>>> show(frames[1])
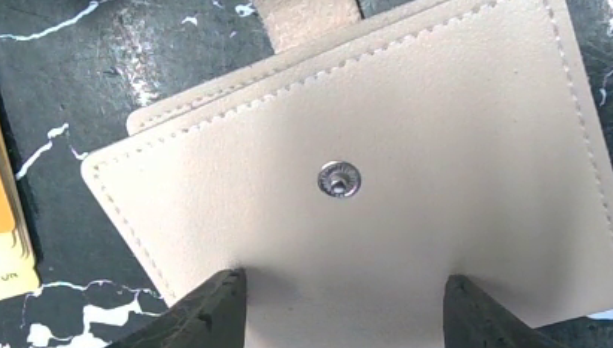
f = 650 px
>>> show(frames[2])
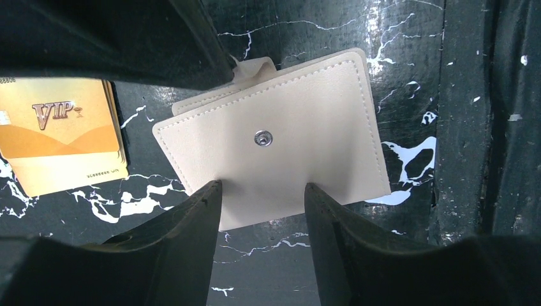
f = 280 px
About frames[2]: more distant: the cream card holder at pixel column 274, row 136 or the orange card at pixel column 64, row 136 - the orange card
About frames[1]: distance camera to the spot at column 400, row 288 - 5.6 inches
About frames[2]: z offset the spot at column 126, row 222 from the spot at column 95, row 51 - 4.9 inches
